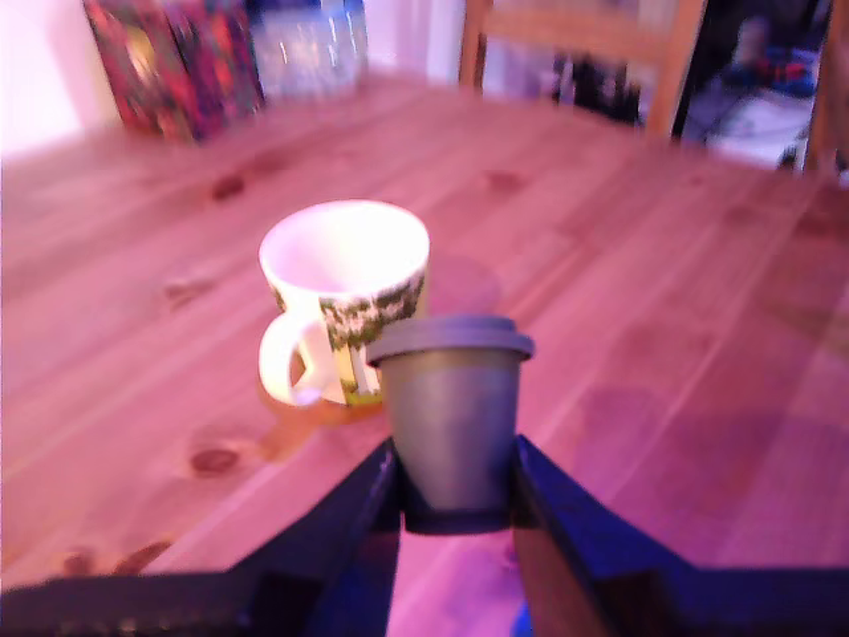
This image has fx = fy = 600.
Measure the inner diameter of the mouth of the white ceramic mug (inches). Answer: 3.0
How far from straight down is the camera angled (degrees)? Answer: 49
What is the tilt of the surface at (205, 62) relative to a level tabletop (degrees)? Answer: 87
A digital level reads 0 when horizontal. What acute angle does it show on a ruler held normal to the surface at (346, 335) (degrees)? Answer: 3
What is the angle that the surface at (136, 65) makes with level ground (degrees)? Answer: 89
